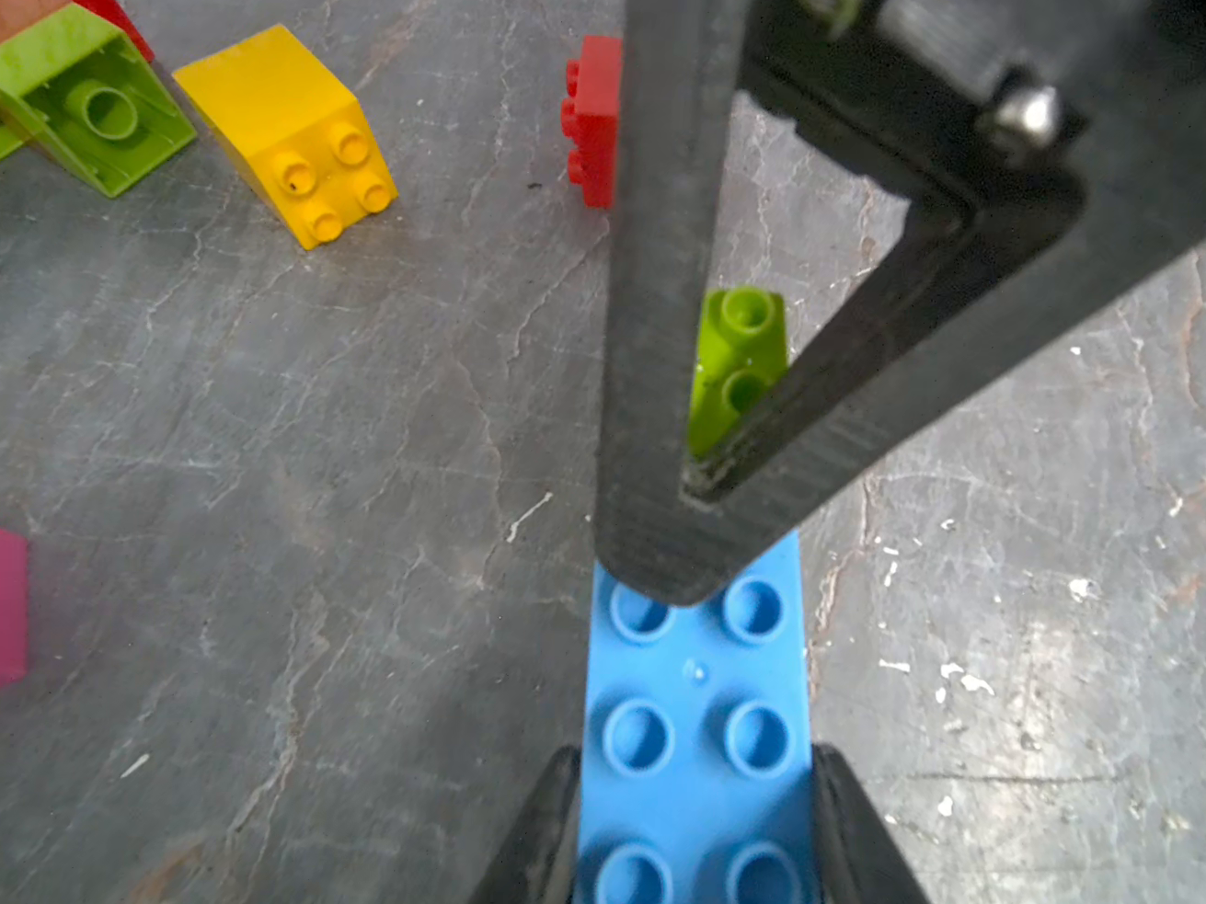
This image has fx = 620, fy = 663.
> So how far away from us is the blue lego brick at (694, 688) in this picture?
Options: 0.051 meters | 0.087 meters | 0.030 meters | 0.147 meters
0.087 meters
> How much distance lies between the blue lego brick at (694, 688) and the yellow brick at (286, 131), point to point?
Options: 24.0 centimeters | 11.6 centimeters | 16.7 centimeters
16.7 centimeters
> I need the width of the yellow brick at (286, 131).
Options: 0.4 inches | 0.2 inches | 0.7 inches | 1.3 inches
1.3 inches
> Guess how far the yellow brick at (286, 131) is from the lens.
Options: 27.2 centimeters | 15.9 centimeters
15.9 centimeters
